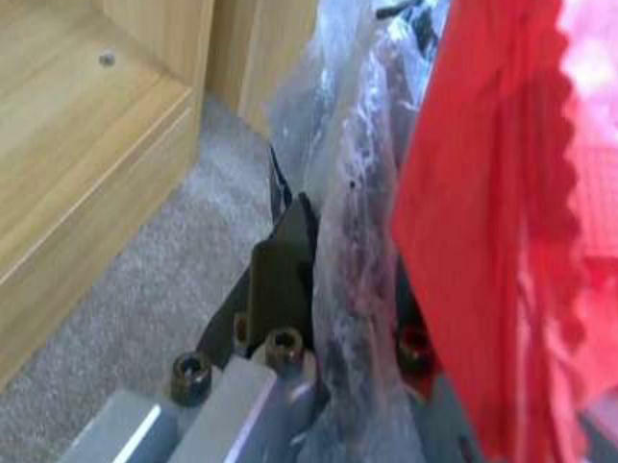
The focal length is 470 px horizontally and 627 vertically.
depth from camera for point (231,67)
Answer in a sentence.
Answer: The depth of point (231,67) is 51.0 cm.
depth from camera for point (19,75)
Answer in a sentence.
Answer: The depth of point (19,75) is 35.7 cm.
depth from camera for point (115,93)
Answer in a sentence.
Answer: The depth of point (115,93) is 37.9 cm.
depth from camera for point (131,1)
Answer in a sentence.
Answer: The depth of point (131,1) is 39.5 cm.
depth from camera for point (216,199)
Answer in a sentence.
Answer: The depth of point (216,199) is 47.3 cm.
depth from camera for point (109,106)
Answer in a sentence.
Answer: The depth of point (109,106) is 36.9 cm.
